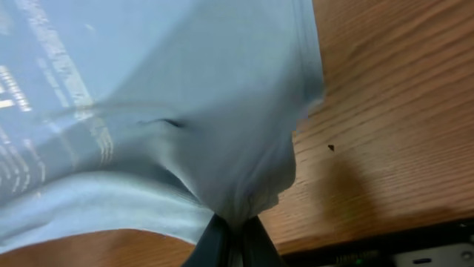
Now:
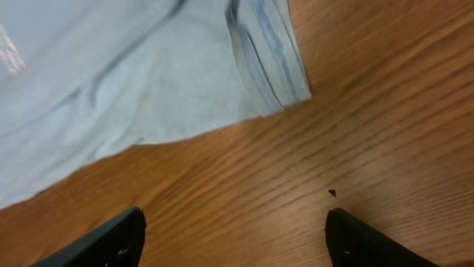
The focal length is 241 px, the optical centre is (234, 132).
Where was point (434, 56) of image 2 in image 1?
[435, 26]
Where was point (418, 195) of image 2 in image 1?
[404, 151]
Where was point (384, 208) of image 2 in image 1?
[374, 162]
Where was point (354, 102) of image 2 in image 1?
[359, 66]
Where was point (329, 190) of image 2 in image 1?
[329, 145]
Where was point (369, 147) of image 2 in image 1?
[368, 108]
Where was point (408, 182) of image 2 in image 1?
[397, 140]
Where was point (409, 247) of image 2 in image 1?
[391, 196]
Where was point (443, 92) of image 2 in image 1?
[438, 60]
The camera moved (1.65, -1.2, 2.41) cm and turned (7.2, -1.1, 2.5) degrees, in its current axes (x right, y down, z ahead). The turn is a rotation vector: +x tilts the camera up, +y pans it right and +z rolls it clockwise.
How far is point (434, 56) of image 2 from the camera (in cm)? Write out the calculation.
Match in image 1: (435, 26)
Lens distortion: small
With the camera's turn undone = (435, 26) rotated by (-7.2, 1.1, -2.5) degrees = (429, 51)
Disparity in x = 429 - 434 = -5 px, too small to triangulate
Estimated depth ≈ 15.8 cm
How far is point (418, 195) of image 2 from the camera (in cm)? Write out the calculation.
Match in image 1: (404, 151)
Lens distortion: small
With the camera's turn undone = (404, 151) rotated by (-7.2, 1.1, -2.5) degrees = (415, 175)
Disparity in y = 175 - 195 = -20 px
Pixels from centre = 175 - 132 = 43 px
Depth = (focal length * move down - pixels from centre * move ahead) / disparity = (241 * (-1.2) - 43 * 2.41) / (-20) = (-289.2 - 103.63) / (-20) = -392.83 / (-20) = 19.6 cm
